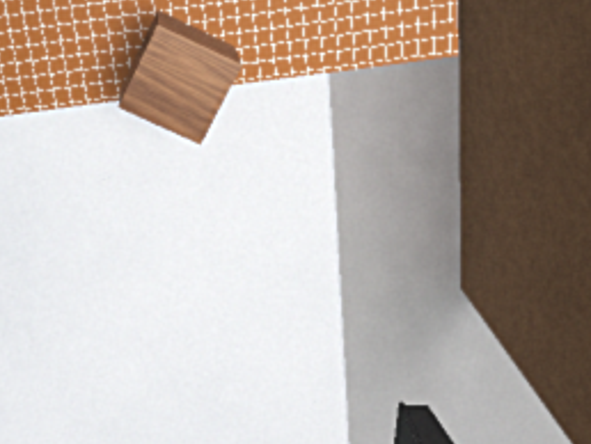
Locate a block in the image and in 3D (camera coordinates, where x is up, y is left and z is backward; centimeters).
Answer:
(179, 78), at (6.8, 5.5, -40.2)

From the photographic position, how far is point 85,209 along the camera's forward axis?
1.538 ft

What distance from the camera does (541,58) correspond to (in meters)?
0.966

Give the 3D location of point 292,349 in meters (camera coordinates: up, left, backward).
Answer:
(-0.075, 0.003, -0.523)

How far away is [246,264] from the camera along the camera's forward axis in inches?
19.55

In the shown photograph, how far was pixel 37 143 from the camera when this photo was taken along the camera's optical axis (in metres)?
0.449

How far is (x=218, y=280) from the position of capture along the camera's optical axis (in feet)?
1.634

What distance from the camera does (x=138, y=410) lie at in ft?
1.722

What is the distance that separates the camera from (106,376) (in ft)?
1.681

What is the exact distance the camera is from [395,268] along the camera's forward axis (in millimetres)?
1353
